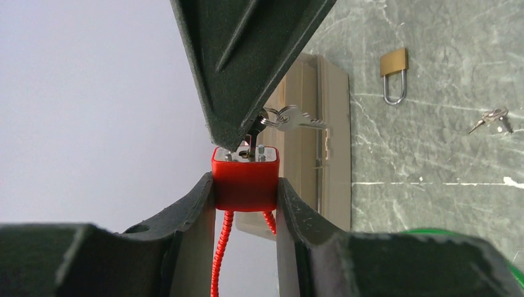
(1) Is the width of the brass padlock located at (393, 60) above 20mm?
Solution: Yes
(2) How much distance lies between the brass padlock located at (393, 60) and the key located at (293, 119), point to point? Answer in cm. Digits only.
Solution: 52.7
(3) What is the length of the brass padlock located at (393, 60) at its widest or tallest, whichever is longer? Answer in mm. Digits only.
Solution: 113
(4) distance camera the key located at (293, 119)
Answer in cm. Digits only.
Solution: 13.9
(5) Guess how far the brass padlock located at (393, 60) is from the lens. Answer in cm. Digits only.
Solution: 56.0
